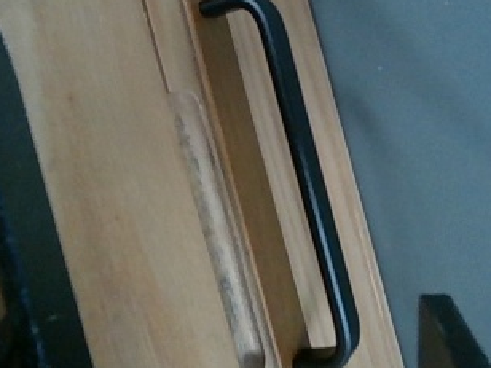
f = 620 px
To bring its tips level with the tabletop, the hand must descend nine inches.
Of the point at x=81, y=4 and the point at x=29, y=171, the point at x=29, y=171 is higher.
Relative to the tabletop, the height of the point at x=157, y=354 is eight inches.
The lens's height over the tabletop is fourteen inches.
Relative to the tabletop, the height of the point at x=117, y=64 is seven inches.
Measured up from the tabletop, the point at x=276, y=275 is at five inches.
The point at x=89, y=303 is nine inches above the tabletop.
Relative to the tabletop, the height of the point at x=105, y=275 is nine inches.
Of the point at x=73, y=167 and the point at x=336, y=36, the point at x=336, y=36 is lower.
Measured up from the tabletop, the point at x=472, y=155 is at zero inches.
